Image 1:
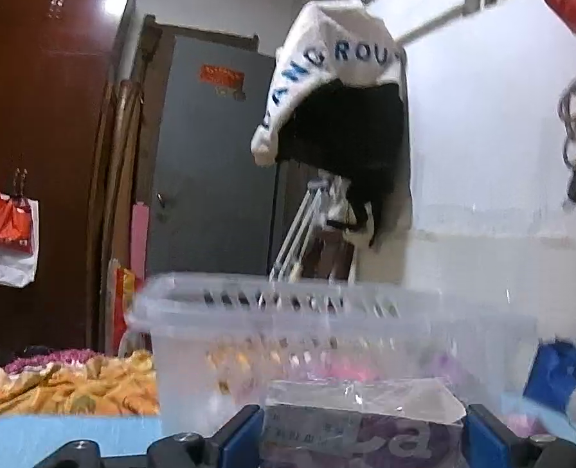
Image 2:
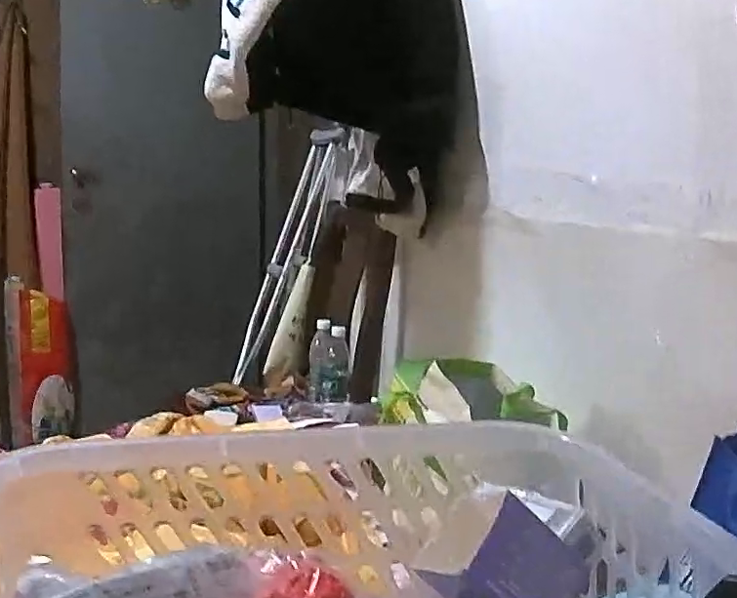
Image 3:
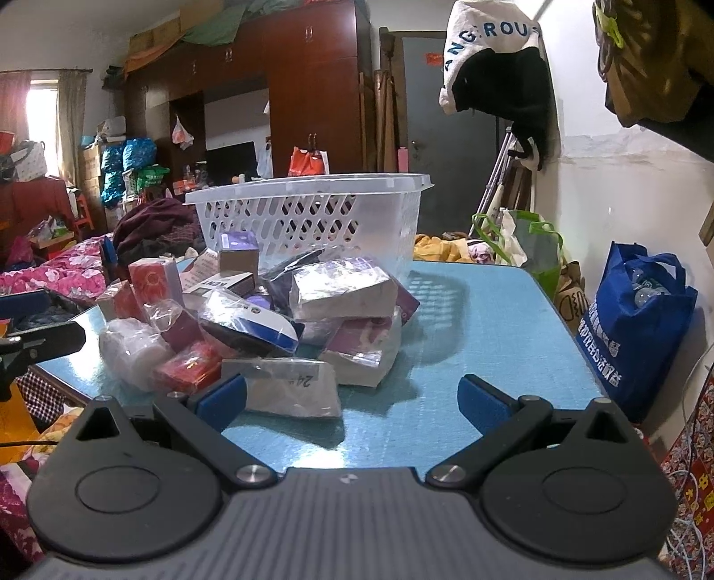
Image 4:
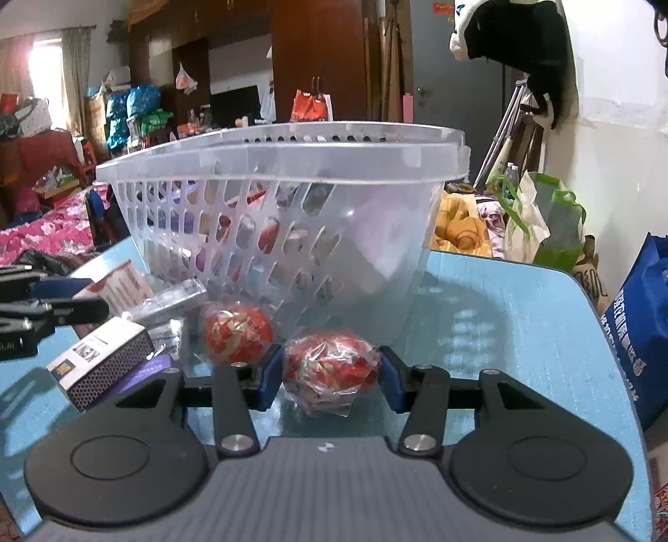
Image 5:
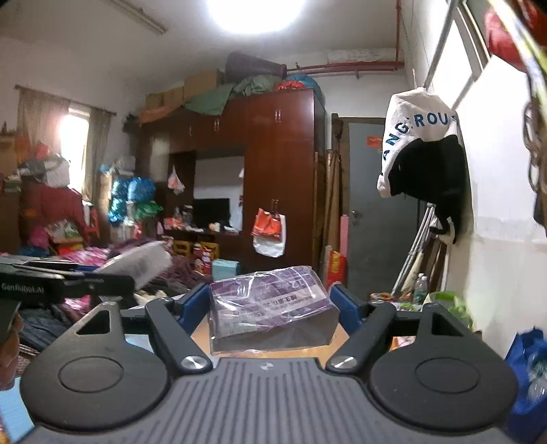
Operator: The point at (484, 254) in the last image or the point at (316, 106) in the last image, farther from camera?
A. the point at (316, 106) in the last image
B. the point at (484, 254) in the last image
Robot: A.
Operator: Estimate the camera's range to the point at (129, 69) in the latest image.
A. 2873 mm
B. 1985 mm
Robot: A.
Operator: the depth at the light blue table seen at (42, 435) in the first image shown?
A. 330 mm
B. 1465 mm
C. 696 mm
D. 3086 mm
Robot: A.
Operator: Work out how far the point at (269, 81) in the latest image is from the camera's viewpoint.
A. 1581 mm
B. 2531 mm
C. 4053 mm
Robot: B.
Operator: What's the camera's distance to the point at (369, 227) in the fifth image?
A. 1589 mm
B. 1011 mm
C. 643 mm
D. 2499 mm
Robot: D.
